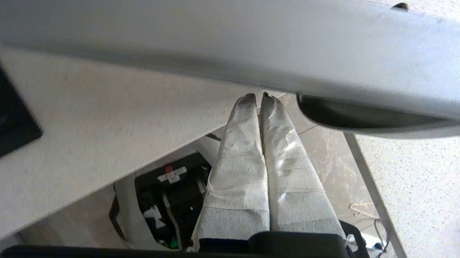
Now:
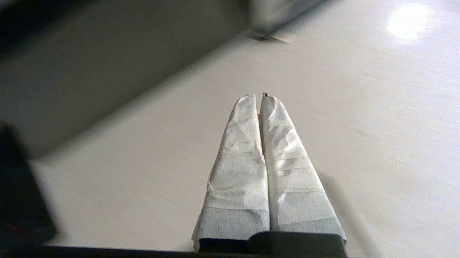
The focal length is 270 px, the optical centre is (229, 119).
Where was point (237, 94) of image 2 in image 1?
out of view
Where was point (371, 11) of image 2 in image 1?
out of view
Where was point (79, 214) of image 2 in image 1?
[55, 107]
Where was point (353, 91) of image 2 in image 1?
out of view
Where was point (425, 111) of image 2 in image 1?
[421, 13]
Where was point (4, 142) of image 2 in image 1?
out of view
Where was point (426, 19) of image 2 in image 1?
out of view
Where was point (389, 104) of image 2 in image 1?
[390, 3]
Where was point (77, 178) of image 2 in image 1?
[47, 65]
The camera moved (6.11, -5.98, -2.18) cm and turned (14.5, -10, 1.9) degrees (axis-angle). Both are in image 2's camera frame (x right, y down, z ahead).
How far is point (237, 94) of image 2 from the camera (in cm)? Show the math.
Match in image 1: out of view, so can't triangulate
Depth ≈ 40.9 cm
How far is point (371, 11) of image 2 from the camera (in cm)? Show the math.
Match in image 1: out of view, so can't triangulate
Depth ≈ 40.8 cm
